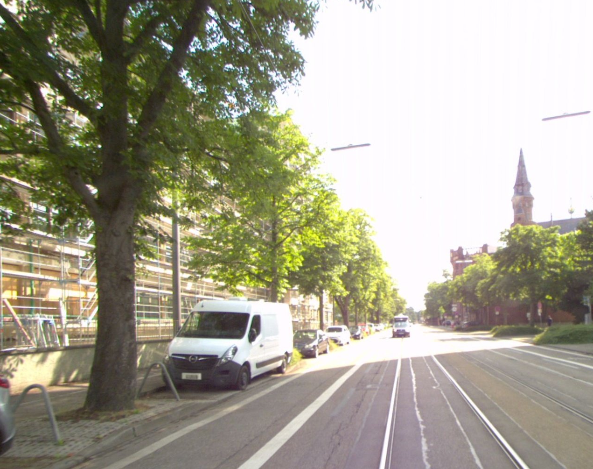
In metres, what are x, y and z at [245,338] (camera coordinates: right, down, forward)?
(-1.26, 2.74, 11.63)

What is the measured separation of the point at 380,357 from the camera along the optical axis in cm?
1896

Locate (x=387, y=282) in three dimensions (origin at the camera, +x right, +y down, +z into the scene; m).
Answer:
(14.15, 6.99, 63.92)

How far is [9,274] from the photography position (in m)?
21.5

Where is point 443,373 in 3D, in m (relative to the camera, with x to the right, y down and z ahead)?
(4.76, 4.45, 12.76)

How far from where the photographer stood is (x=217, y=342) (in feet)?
37.5

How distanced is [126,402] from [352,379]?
6364mm

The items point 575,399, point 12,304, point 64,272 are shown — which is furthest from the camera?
point 64,272

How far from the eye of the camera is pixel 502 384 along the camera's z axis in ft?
32.4

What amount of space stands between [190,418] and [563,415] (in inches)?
278

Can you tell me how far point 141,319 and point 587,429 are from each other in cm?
3061

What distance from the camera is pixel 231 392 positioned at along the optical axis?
10.8m

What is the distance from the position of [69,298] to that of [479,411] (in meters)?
25.1

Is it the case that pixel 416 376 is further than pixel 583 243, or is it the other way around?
pixel 583 243

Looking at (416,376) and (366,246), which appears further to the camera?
(366,246)

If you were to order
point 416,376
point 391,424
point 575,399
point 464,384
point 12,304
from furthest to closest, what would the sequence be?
point 12,304
point 416,376
point 464,384
point 575,399
point 391,424

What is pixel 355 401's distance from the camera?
8.69m

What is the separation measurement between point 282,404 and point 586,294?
35019 mm

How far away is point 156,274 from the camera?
34.7 metres

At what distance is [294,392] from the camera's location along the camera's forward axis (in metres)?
10.9

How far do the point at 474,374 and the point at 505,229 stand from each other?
27723 millimetres

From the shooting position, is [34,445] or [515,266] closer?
[34,445]

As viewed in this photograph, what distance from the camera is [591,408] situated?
6.41 meters
